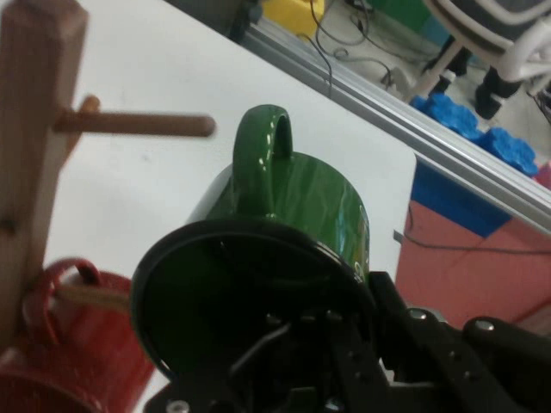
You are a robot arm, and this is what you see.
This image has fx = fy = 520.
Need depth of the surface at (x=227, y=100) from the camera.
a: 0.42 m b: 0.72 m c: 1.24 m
b: 0.72 m

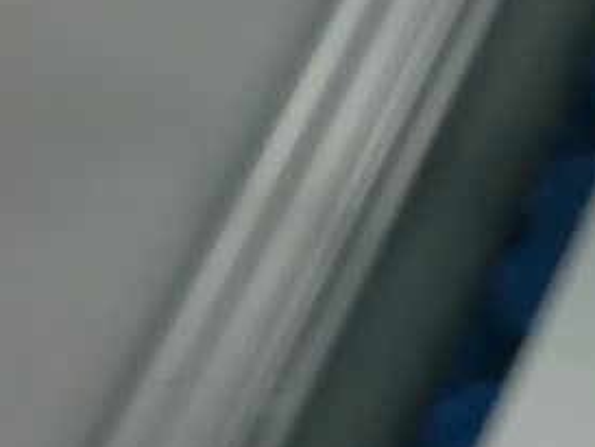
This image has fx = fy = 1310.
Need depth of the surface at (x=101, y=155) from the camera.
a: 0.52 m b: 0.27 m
a: 0.52 m

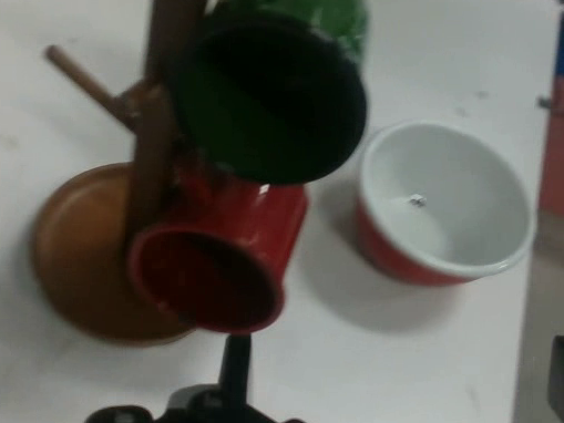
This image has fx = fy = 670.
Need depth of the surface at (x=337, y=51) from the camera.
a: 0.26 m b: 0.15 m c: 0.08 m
a: 0.26 m

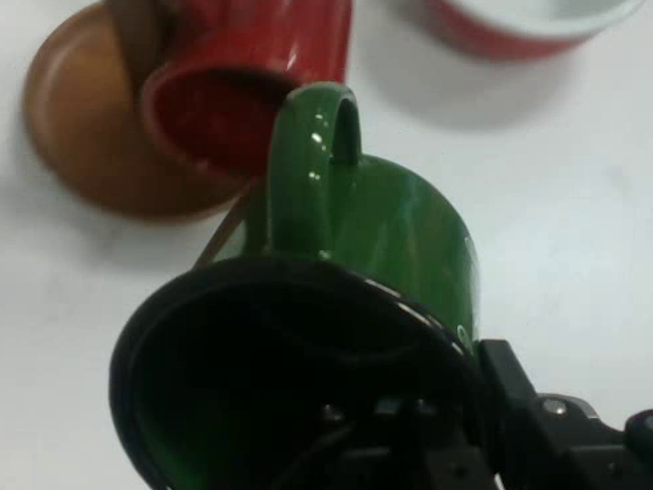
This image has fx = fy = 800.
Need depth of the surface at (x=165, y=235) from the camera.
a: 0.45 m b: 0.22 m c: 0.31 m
a: 0.45 m

